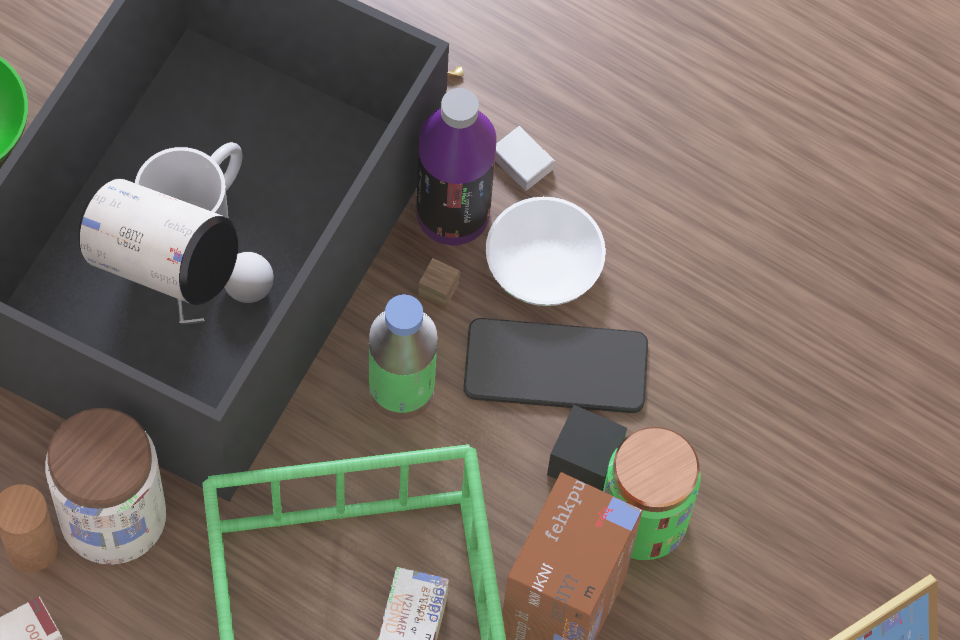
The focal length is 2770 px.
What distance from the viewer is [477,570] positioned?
223.6 cm

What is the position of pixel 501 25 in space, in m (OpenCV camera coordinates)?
(0.019, -0.263, 2.465)

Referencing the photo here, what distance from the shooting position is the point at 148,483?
2143 millimetres

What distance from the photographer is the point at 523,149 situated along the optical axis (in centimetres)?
239.2

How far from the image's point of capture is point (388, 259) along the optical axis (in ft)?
7.753

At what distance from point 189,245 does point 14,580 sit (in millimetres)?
315

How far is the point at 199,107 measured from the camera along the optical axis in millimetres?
2415

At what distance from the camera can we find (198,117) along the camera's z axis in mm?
2411

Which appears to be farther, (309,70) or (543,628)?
(309,70)

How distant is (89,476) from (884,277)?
0.711m

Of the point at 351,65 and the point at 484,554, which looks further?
the point at 351,65

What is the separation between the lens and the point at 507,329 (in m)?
2.331

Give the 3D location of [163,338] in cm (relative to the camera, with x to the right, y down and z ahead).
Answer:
(-26.6, 1.6, 232.1)

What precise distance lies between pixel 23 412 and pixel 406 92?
42.0cm

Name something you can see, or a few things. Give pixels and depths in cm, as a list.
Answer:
- bottle (455, 170): 224.9 cm
- box (570, 565): 208.2 cm

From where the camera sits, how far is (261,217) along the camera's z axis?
2372 mm

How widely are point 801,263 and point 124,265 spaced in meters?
0.588
